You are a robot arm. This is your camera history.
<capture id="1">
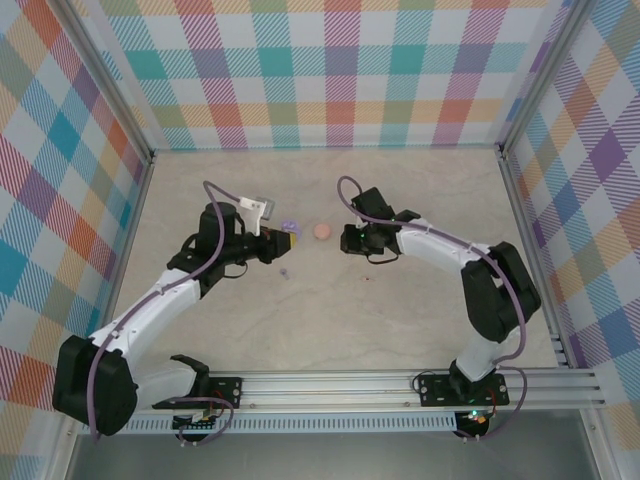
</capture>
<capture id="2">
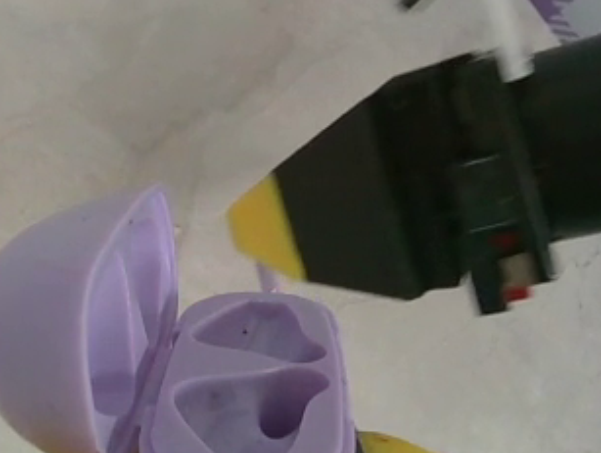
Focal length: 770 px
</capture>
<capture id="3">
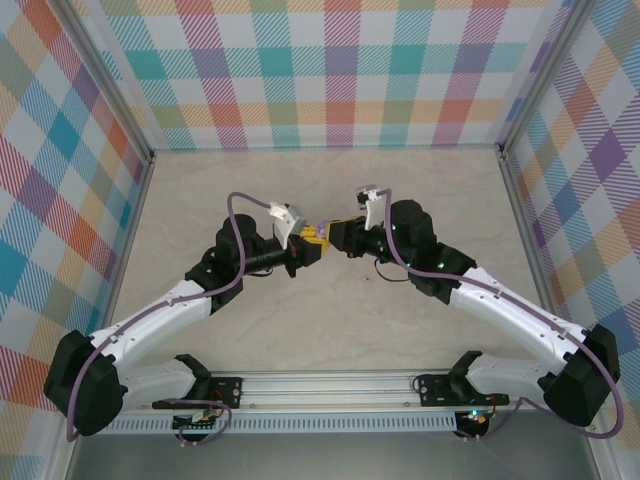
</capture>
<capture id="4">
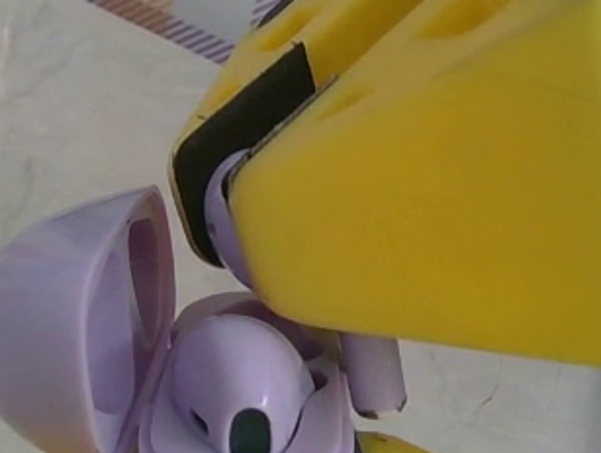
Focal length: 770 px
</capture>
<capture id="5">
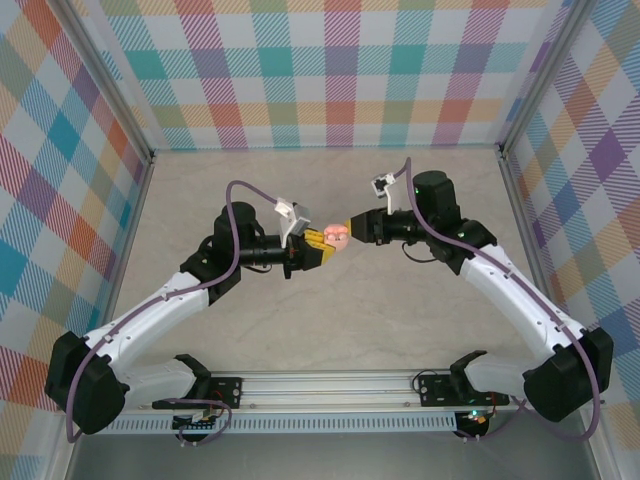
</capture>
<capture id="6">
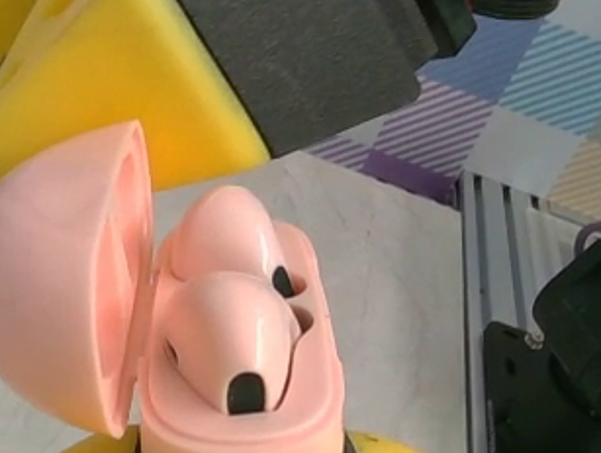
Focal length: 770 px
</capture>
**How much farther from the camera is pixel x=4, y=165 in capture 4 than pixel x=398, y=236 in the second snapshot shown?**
11.5 inches

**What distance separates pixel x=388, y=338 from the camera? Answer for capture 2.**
15.7 inches

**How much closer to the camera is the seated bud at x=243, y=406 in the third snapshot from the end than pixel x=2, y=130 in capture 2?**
9.9 inches

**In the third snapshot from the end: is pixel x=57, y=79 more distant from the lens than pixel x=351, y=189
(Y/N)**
Y

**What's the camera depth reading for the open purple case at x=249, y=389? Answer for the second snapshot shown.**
3.1 inches

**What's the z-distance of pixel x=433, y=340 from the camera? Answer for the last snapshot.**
22.0 inches

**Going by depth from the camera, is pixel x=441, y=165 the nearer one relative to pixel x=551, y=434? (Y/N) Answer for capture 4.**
Y

